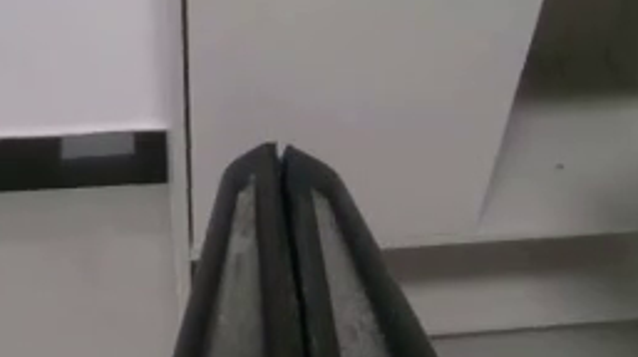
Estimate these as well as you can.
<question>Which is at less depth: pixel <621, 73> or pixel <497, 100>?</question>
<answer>That's pixel <497, 100>.</answer>
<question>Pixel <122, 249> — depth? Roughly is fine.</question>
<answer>793 mm.</answer>
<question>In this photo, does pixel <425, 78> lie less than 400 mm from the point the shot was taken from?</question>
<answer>no</answer>
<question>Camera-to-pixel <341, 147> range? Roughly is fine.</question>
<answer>About 590 mm from the camera.</answer>
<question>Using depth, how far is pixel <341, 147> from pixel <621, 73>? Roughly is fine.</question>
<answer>Best guess: 395 mm.</answer>
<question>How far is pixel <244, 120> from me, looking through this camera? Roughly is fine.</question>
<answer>It's roughly 555 mm from the lens.</answer>
